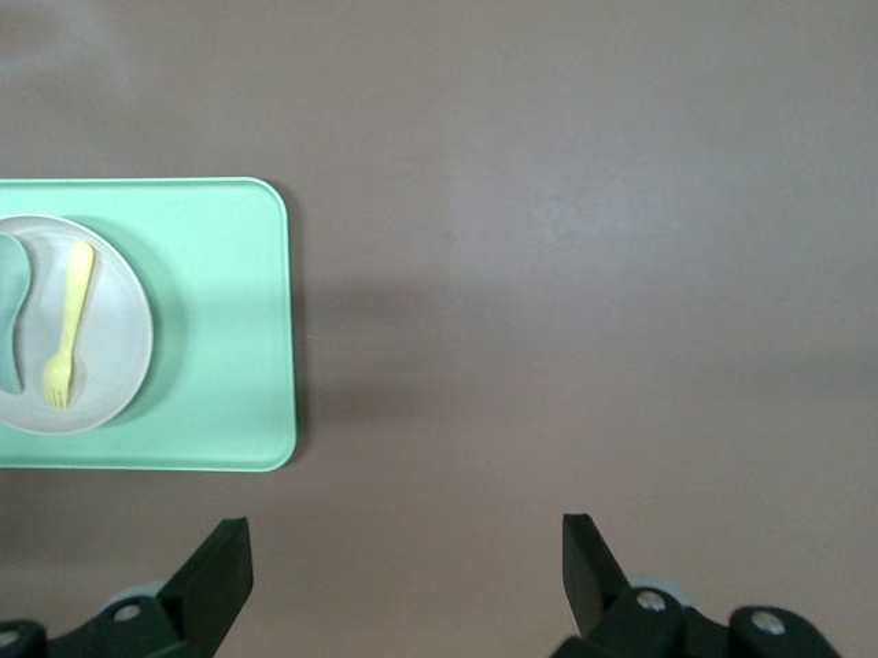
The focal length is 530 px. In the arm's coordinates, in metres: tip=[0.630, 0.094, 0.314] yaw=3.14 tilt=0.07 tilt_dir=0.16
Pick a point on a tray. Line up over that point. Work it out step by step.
Tray: pixel (218, 329)
Spot straight below the gripper: (450, 352)
Gap right in the picture ≈ -0.210 m
Gap up in the picture ≈ 0.024 m
Picture right, in the arm's axes = (cos(yaw), sin(yaw)) = (cos(3.14), sin(3.14)) = (-1.000, 0.002)
Picture up, in the arm's axes = (-sin(yaw), cos(yaw)) = (-0.002, -1.000)
Move = gap right × picture right + gap up × picture up = -0.210 × (-1.000, 0.002) + 0.024 × (-0.002, -1.000) = (0.210, -0.024) m
Target = tip + move = (0.630, 0.094) + (0.210, -0.024) = (0.840, 0.070) m
Distance to move = √(0.210² + (-0.024)²) = 0.211 m
Lined up before moving (within 0.02 m)? 0.211 ≥ 0.02, so no
